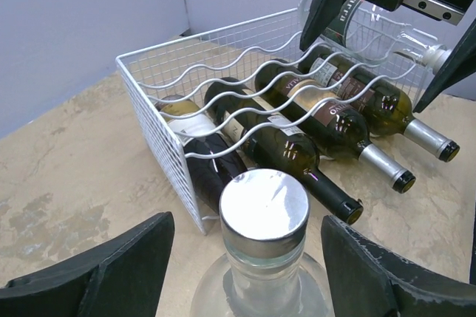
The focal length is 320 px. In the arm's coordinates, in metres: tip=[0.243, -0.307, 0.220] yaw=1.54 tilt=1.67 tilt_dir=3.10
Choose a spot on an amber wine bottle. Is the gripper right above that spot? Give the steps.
Amber wine bottle: at (281, 149)
Spot straight below the gripper: (247, 221)
Error right in the picture ~ 0.024 m
Error up in the picture ~ 0.211 m
Picture right, in the arm's axes = (cos(yaw), sin(yaw)) = (cos(1.54), sin(1.54)) = (0.031, 1.000)
Picture up, in the arm's axes = (-sin(yaw), cos(yaw)) = (-1.000, 0.031)
Move = error right * picture right + error up * picture up = 0.024 * (0.031, 1.000) + 0.211 * (-1.000, 0.031) = (-0.210, 0.031) m
New position = tip + move = (0.243, -0.307) + (-0.210, 0.031) = (0.033, -0.276) m
Length of the move = sqrt((-0.210)**2 + 0.031**2) = 0.212 m
Lined up (within 0.02 m)? 0.212 >= 0.02, so no
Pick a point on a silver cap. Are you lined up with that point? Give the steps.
Silver cap: at (264, 201)
Spot straight below the gripper: (247, 221)
Error right in the picture ~ 0.009 m
Error up in the picture ~ -0.015 m (as if seen from straight overhead; perspective puts the point's pixel above the landing spot)
Picture right, in the arm's axes = (cos(yaw), sin(yaw)) = (cos(1.54), sin(1.54)) = (0.031, 1.000)
Picture up, in the arm's axes = (-sin(yaw), cos(yaw)) = (-1.000, 0.031)
Move = error right * picture right + error up * picture up = 0.009 * (0.031, 1.000) + (-0.015) * (-1.000, 0.031) = (0.015, 0.009) m
New position = tip + move = (0.243, -0.307) + (0.015, 0.009) = (0.258, -0.298) m
Length of the move = sqrt(0.015**2 + 0.009**2) = 0.017 m
Lined up (within 0.02 m)? 0.017 < 0.02, so yes
